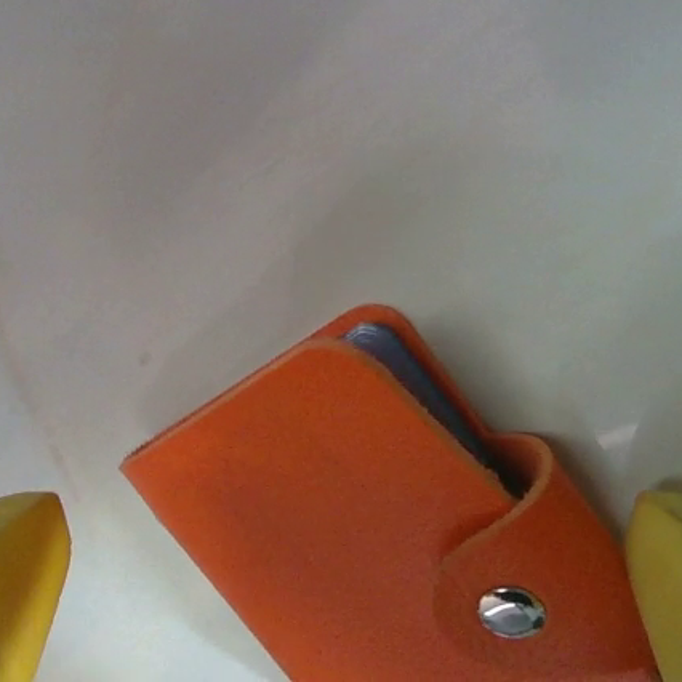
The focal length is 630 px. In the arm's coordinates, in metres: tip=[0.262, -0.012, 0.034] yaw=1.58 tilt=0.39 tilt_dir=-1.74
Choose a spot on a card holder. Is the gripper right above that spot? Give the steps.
Card holder: at (357, 508)
Where the gripper would land: (356, 506)
Error right in the picture ≈ 0.000 m
Error up in the picture ≈ 0.000 m
Picture right, in the arm's axes = (cos(yaw), sin(yaw)) = (cos(1.58), sin(1.58)) = (-0.009, 1.000)
Picture up, in the arm's axes = (-sin(yaw), cos(yaw)) = (-1.000, -0.009)
Move = error right · picture right + error up · picture up = 0.000 · (-0.009, 1.000) + 0.000 · (-1.000, -0.009) = (0.000, 0.000) m
Goal = tip + move = (0.262, -0.012) + (0.000, 0.000) = (0.262, -0.012) m
Length of the move = √(0.000² + 0.000²) = 0.000 m
Lined up (within 0.02 m)? 0.000 < 0.02, so yes
